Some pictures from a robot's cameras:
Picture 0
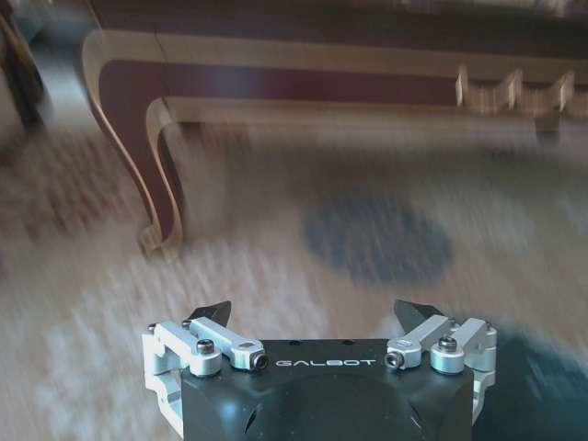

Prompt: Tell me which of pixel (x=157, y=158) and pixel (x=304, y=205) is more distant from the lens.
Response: pixel (x=304, y=205)

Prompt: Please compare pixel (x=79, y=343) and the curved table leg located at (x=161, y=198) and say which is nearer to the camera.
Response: pixel (x=79, y=343)

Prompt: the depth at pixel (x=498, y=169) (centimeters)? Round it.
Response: 135

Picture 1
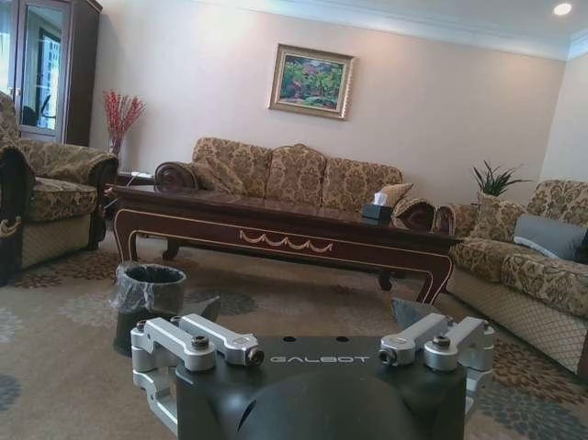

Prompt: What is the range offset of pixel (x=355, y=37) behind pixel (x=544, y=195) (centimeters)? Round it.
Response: 106

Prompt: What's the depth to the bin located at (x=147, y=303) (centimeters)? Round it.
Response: 115

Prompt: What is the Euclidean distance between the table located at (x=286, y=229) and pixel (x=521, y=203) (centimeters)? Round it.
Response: 319

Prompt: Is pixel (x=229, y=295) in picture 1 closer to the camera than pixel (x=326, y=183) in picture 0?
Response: no

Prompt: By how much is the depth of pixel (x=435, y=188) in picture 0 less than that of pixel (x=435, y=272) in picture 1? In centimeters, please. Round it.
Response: 63

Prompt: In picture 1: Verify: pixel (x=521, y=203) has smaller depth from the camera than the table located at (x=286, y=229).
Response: no

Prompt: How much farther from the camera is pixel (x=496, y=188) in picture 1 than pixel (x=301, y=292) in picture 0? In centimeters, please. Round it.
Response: 277

